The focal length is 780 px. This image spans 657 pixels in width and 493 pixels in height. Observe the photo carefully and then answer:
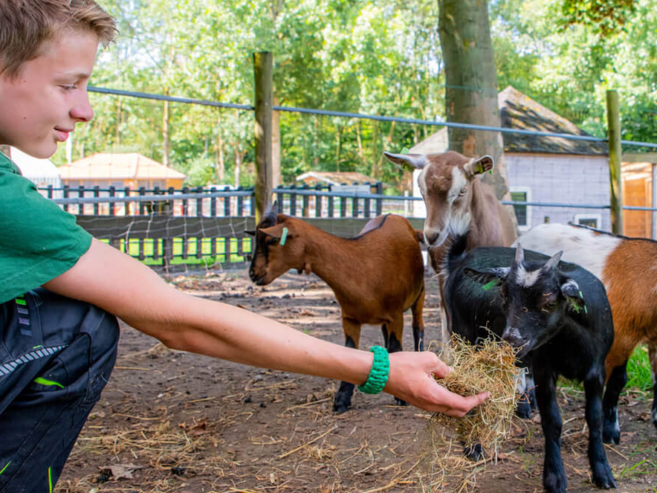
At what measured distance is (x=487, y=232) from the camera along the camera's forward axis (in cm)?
518

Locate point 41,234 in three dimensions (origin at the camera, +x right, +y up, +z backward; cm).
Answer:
(-58, 2, -160)

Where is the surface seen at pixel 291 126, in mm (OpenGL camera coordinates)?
(-1770, 5821, -38434)

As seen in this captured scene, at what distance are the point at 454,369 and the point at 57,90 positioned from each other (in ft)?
4.61

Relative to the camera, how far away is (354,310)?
459 centimetres

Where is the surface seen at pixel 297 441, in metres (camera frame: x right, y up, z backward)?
(-0.15, -0.94, -3.74)

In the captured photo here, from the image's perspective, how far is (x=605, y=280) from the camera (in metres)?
4.18

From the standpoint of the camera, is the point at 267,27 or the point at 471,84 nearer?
the point at 471,84

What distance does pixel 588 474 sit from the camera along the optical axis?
326 centimetres

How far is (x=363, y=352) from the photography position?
1922 millimetres

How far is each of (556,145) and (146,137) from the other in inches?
1473

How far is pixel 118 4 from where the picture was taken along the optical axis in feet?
150

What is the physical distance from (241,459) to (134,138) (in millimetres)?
54550

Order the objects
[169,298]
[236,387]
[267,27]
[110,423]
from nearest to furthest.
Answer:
[169,298] < [110,423] < [236,387] < [267,27]

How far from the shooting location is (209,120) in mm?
40193

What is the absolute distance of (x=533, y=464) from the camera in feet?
11.1

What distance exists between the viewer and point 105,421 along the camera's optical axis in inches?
160

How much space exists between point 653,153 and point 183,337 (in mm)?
14370

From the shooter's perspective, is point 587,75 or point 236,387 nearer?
point 236,387

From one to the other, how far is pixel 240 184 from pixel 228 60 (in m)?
10.2

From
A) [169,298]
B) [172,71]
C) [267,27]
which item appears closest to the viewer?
[169,298]

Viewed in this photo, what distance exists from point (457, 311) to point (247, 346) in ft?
7.59

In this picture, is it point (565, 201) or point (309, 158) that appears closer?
point (565, 201)
